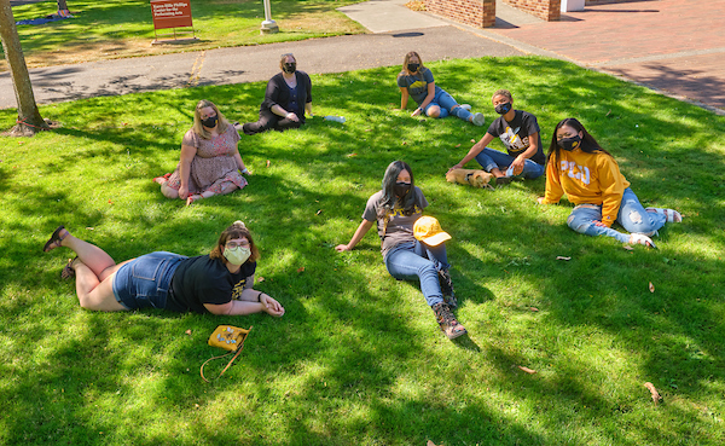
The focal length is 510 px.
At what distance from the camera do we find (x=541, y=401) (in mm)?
4020

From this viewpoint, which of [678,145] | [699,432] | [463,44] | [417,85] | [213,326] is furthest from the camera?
[463,44]

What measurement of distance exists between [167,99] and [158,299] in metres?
8.27

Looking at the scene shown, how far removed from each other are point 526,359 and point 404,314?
3.99ft

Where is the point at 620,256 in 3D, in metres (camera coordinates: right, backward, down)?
(2.87, -5.66, 0.38)

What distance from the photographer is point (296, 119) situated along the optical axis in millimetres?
9633

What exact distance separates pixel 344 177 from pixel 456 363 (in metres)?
4.20

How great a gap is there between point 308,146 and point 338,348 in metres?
5.20

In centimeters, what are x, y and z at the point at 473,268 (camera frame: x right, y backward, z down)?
(124, -571, 52)

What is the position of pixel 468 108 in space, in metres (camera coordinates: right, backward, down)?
(2.12, -10.23, -2.30)

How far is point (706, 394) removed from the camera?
3.97 metres

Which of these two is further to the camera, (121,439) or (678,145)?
(678,145)

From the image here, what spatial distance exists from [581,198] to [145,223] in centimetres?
573

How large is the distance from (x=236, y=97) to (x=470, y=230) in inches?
296

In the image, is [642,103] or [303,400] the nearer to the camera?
[303,400]

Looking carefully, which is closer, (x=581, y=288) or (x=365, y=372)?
(x=365, y=372)

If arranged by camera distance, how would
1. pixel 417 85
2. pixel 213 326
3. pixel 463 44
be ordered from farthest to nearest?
pixel 463 44 > pixel 417 85 > pixel 213 326

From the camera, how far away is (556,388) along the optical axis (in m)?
4.14

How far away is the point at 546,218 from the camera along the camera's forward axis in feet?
21.7

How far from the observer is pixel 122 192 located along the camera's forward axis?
771 centimetres

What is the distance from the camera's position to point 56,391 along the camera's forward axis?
426 cm

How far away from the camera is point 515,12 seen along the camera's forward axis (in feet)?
63.7

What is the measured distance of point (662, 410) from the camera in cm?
388
